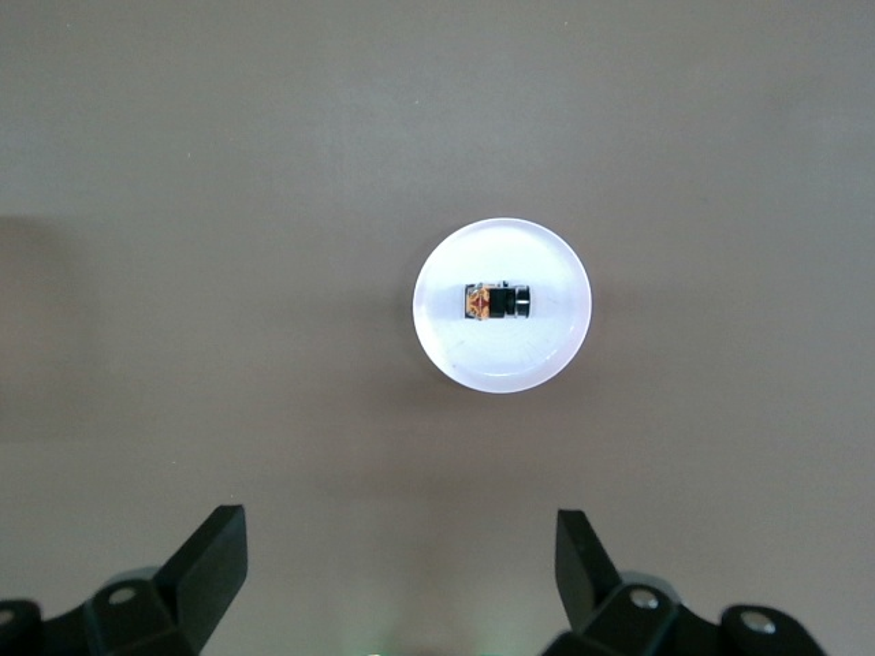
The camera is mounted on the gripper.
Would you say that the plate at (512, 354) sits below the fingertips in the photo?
no
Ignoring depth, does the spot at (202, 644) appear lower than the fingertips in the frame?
yes
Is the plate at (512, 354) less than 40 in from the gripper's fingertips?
yes
